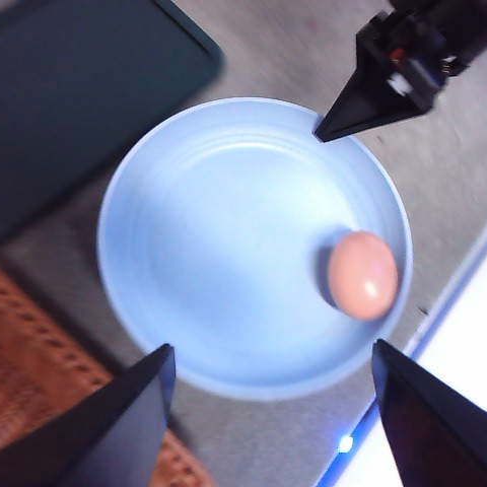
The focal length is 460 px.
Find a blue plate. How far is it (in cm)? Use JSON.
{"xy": [228, 207], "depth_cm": 37.3}
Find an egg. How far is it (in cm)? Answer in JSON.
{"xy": [361, 273], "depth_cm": 32.3}
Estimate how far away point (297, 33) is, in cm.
45.4
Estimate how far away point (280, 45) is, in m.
0.45
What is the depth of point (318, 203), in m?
0.38
